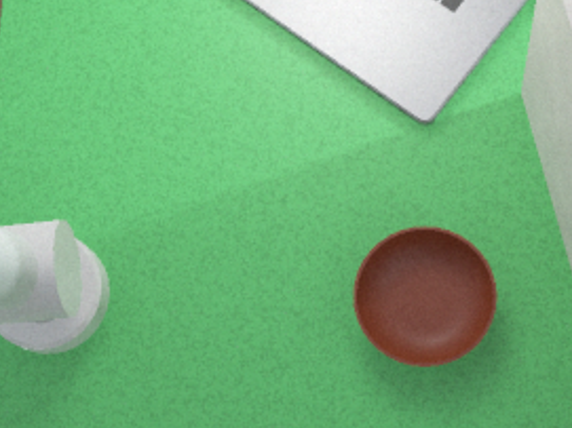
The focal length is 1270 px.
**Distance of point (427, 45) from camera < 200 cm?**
Yes.

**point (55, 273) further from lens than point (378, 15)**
No.

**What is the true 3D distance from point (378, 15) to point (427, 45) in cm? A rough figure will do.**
Roughly 5 cm.

